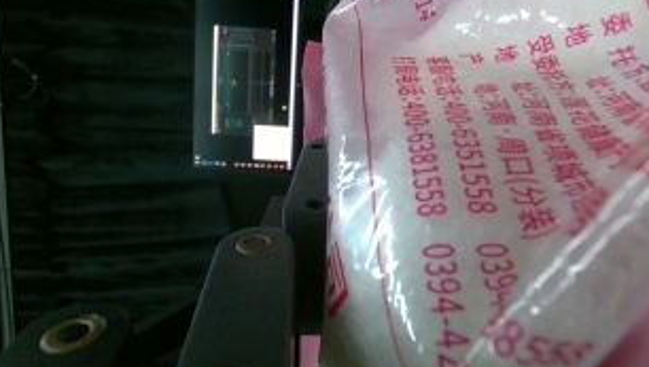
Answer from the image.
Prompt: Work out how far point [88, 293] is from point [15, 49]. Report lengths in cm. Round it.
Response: 122 centimetres

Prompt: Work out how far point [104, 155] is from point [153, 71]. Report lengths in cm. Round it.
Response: 48 centimetres

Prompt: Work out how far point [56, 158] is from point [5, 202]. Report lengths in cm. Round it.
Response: 34 centimetres

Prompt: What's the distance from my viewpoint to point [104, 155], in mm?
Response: 2342 millimetres

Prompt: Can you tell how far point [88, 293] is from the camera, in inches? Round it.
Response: 97 inches

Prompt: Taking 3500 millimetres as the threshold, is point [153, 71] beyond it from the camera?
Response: No

